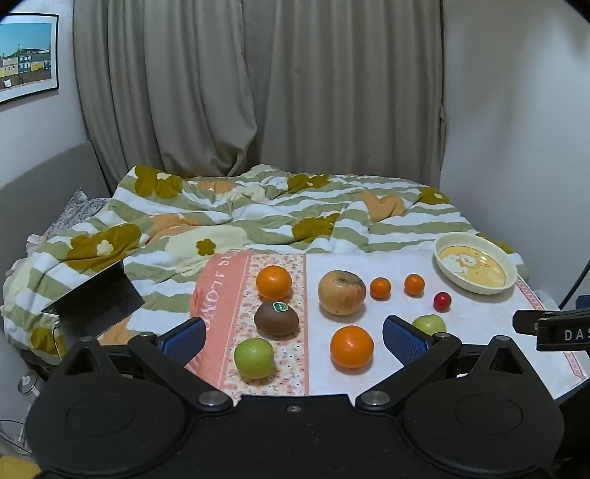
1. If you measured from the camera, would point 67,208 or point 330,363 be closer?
point 330,363
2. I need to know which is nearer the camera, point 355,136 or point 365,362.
point 365,362
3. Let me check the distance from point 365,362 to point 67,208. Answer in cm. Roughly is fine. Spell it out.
one hundred forty-five centimetres
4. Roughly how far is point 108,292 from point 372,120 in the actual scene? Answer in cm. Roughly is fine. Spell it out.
one hundred fifty-four centimetres
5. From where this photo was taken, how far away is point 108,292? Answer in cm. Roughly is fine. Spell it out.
seventy-three centimetres
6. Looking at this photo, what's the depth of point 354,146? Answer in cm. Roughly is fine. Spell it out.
one hundred fifty centimetres
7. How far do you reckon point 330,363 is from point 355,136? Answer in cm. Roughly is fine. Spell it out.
one hundred forty-three centimetres
